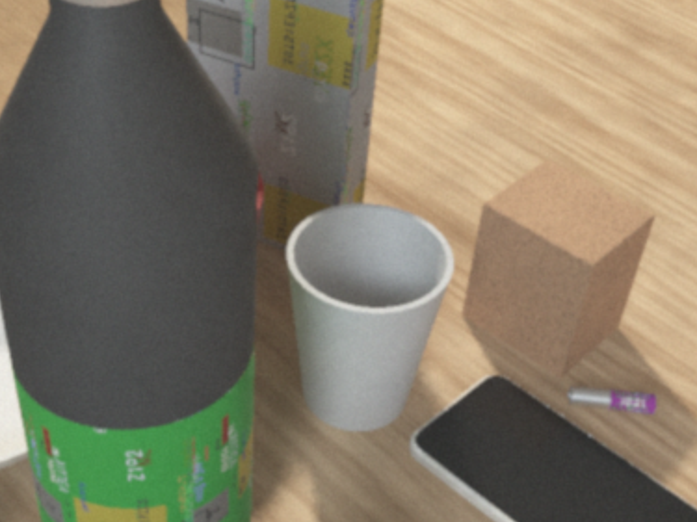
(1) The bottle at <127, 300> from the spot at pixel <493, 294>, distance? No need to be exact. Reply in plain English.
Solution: It comes to 33 centimeters.
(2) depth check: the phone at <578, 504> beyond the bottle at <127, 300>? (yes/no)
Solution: yes
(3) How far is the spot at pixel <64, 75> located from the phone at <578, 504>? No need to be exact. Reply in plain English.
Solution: approx 35 centimeters
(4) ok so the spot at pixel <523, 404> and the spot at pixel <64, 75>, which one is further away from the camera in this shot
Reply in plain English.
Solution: The spot at pixel <523, 404> is further away.
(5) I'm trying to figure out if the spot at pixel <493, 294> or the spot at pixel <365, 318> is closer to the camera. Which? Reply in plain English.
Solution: The spot at pixel <365, 318> is closer.
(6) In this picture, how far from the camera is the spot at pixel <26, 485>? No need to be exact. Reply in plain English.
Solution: The spot at pixel <26, 485> sits about 53 centimeters away.
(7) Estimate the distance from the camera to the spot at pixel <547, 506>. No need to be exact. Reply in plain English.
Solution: Estimated at 53 centimeters.
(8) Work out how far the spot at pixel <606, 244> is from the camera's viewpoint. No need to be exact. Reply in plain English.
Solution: 57 centimeters, roughly.
